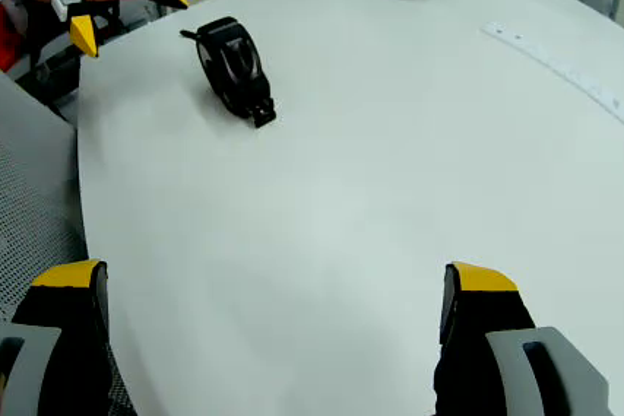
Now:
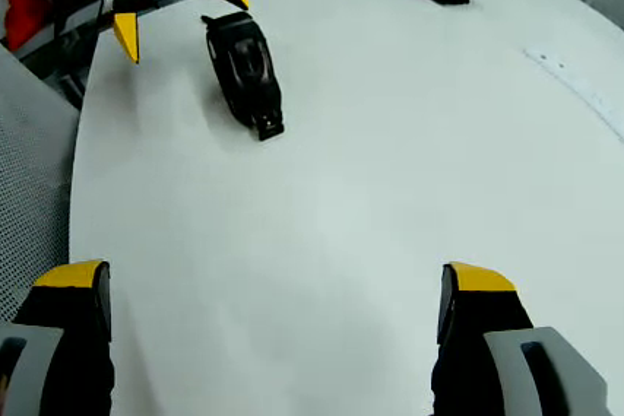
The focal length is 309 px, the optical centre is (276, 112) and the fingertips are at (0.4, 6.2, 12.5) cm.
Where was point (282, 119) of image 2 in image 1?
[274, 106]
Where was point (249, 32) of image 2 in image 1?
[237, 33]
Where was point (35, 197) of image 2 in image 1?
[44, 215]
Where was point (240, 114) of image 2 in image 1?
[234, 107]
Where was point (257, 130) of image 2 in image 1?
[253, 118]
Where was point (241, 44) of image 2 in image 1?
[233, 42]
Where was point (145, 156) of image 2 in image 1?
[149, 157]
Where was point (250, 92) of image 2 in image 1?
[243, 86]
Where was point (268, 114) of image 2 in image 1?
[260, 104]
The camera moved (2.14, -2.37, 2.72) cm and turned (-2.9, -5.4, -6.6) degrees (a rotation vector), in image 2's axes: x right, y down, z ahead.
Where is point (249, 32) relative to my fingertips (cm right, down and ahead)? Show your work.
Match in image 1: (237, 33)
Lens distortion: small
Corrected for the turn = (237, 33) rotated by (2.9, 5.4, 6.6) degrees = (276, 14)
Shift in x = 276 − 249 = 27 px
Pixels from centre = 276 − 276 = 0 px
Depth = (focal length × move right − pixels from centre × move ahead) / shift = (309 × 2.14 − 0 × 2.72) / 27 = (661.26 − 0) / 27 = 661.26 / 27 = 24.5 cm
Right of the camera ≈ -2.2 cm
Down from the camera ≈ -6.5 cm
Offset = (right, down, depth) − fingertips = (-2.2, -6.5, 24.5) − (0.4, 6.2, 12.5) = (-2.6, -12.7, 12.0) cm
If I closed now, would that point be between the fingertips? no
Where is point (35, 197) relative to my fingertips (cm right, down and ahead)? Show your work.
Match in image 1: (44, 215)
Lens distortion: too large to triangulate
Estimated depth ≈ 21.9 cm
Right of the camera ≈ -22.7 cm
Down from the camera ≈ 8.1 cm
Offset = (right, down, depth) − fingertips = (-22.7, 8.1, 21.9) − (0.4, 6.2, 12.5) = (-23.1, 1.9, 9.4) cm
If I closed now, would that point be between the fingertips? no
